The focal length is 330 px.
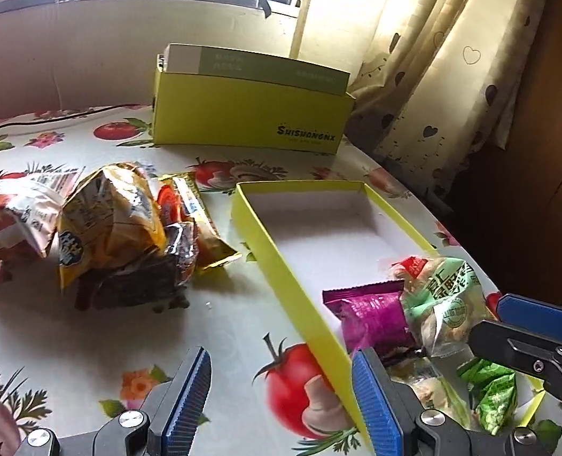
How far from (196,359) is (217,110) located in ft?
1.156

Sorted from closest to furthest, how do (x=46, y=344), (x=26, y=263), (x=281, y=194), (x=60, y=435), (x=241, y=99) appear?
(x=60, y=435) < (x=46, y=344) < (x=26, y=263) < (x=281, y=194) < (x=241, y=99)

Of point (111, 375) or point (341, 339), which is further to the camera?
point (341, 339)

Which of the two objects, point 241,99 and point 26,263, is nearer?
point 26,263

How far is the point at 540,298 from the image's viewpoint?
0.716 m

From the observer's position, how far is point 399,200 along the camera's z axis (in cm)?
42.5

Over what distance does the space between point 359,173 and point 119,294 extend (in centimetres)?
37.3

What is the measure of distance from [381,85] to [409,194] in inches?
13.24

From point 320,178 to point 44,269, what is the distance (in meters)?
0.327

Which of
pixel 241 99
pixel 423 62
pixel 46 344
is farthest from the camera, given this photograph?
pixel 423 62

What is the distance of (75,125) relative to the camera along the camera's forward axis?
39.8 cm

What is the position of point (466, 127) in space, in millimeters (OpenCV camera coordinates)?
(523, -302, 805)

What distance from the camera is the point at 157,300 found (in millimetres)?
204

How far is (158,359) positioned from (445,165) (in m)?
0.960

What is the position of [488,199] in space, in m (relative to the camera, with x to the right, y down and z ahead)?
(0.643, -0.107, 0.880)

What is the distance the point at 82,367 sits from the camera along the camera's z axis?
0.151 meters

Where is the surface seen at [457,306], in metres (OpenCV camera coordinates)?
(0.120, 0.050, 0.195)

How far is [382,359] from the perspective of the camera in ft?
0.598

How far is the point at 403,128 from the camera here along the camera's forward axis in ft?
2.766

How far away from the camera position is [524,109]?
29.38 inches

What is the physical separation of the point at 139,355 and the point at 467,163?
1.036 m

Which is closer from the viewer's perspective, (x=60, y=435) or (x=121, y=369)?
(x=60, y=435)

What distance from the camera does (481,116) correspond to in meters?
0.784
